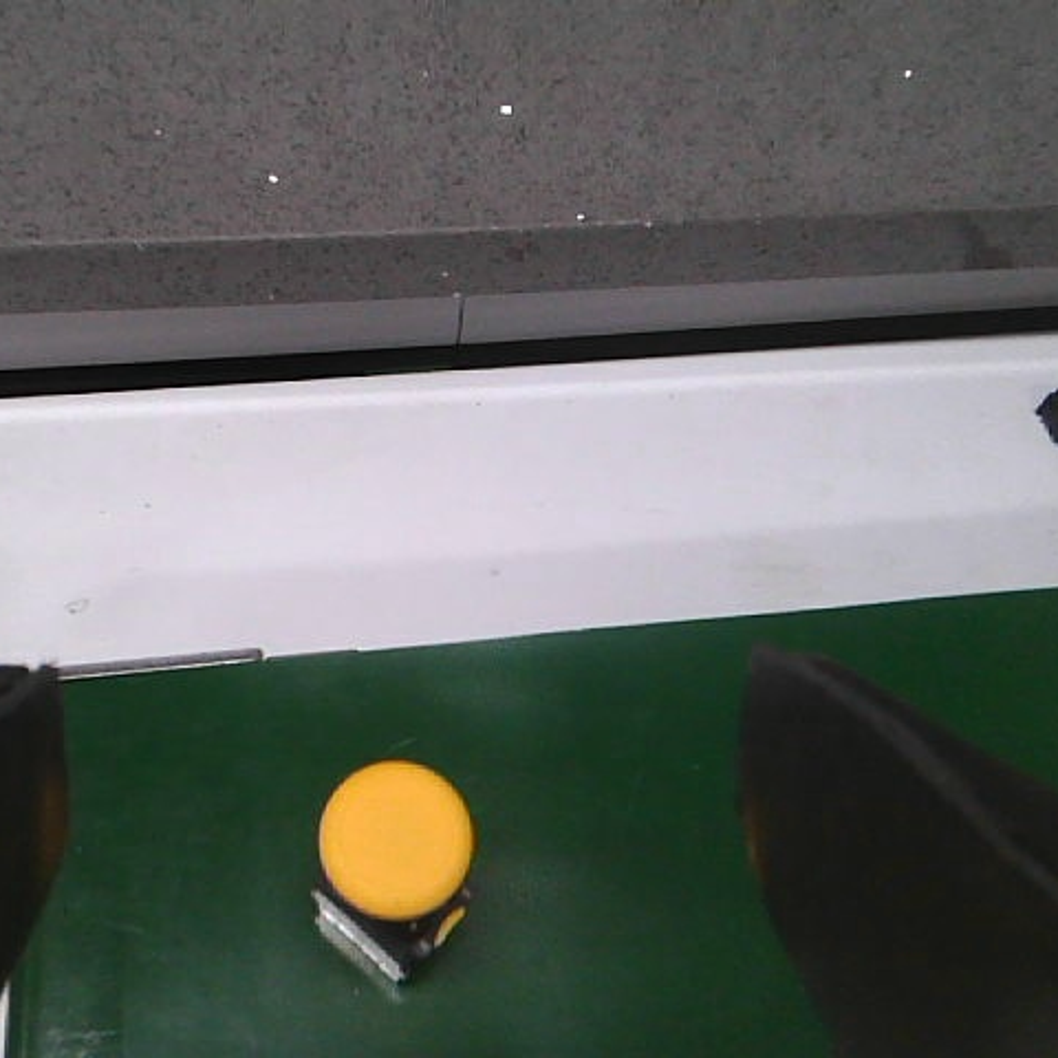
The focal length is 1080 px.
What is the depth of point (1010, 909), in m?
0.070
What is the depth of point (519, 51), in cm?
53.6
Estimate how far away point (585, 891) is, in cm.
33.3
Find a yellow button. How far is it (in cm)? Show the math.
Pixel: (395, 825)
Opposite edges: (341, 785), (451, 895)
Size in pixels = √((451 - 341)² + (895 - 785)²) = 156 px
True size ≈ 3.9 cm
Distance = focal length · true size / size in pixels = 1080 · 3.9 / 156 = 27.0 cm
